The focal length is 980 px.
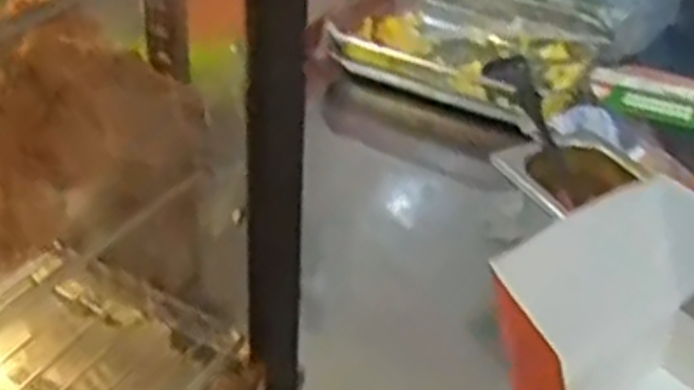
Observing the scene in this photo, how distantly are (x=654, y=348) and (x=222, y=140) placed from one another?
390 mm

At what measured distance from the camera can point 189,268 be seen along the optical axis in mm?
597

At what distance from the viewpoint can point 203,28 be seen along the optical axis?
1.607 feet

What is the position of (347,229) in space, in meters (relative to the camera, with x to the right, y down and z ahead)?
(0.001, 0.041, 1.168)

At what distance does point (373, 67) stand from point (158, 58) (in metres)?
0.547

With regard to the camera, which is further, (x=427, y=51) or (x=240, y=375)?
(x=427, y=51)

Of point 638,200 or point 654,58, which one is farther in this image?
point 654,58

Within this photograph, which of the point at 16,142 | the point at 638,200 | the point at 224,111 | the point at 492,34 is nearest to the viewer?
the point at 16,142

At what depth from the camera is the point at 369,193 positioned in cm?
112.8

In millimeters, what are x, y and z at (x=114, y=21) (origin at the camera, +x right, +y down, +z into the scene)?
(-117, -87, 506)

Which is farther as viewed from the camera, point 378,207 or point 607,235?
point 378,207

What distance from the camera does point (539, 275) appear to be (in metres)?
0.737

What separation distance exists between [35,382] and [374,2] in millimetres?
699

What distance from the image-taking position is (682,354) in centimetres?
71.4

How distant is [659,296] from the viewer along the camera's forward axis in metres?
0.708

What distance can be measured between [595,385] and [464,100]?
0.364 meters

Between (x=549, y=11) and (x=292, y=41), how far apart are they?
69.4cm

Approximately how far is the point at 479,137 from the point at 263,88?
0.568 meters

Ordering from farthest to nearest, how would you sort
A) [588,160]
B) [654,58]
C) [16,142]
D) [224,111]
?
[654,58], [588,160], [224,111], [16,142]

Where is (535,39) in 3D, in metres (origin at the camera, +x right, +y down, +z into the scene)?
(0.215, -0.177, 1.102)

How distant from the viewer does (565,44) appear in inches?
42.92

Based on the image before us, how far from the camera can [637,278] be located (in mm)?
708

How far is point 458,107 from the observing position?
1.019 m
